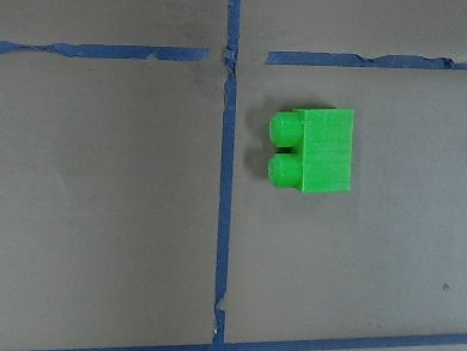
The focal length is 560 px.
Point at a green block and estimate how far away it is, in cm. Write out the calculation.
Location: (315, 167)
Opposite edges: (309, 192), (312, 109)
Size in the image = sqrt((312 - 309)**2 + (192 - 109)**2) = 83 px
Real size ~ 6.1 cm
Distance from the camera = focal length * real size / size in the image = 560 * 6.1 / 83 = 41.2 cm
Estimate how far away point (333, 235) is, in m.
0.46
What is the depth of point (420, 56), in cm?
44.2
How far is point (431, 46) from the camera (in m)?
0.44
